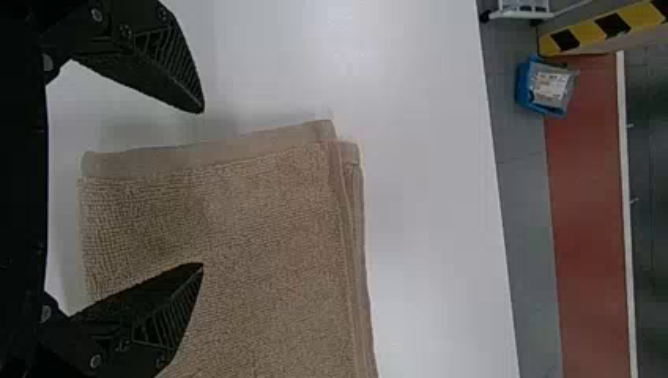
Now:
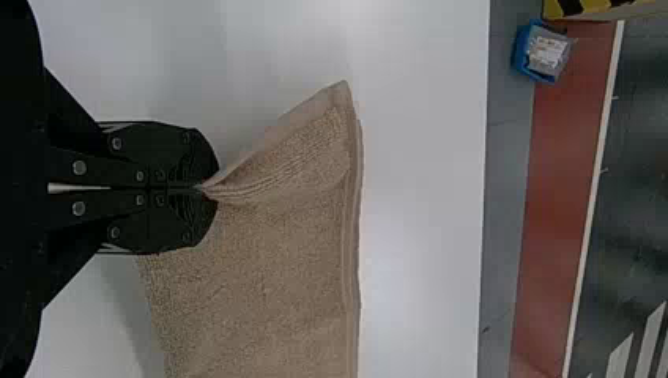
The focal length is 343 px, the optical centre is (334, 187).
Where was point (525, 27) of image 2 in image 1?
[523, 65]
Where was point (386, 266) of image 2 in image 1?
[392, 324]
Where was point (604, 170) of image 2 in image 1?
[634, 200]
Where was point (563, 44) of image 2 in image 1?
[565, 77]
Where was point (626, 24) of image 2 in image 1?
[625, 54]
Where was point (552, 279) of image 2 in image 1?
[599, 324]
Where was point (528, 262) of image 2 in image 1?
[568, 306]
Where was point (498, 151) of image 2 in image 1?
[516, 189]
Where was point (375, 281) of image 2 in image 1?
[380, 343]
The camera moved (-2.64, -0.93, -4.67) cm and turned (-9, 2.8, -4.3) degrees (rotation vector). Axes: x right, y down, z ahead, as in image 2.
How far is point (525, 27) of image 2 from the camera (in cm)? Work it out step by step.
Same point in image 1: (523, 65)
Lens distortion: small
Corrected for the turn = (523, 65) rotated by (9, -2.8, 4.3) degrees = (524, 20)
Parallax in y = 20 - 27 = -7 px, too small to triangulate
Estimated depth ~ 159.6 cm
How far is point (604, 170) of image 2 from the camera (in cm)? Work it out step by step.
Same point in image 1: (634, 200)
Lens distortion: small
Corrected for the turn = (634, 200) rotated by (9, -2.8, 4.3) degrees = (606, 168)
Parallax in x = 606 - 604 = 2 px, too small to triangulate
Estimated depth ~ 247.0 cm
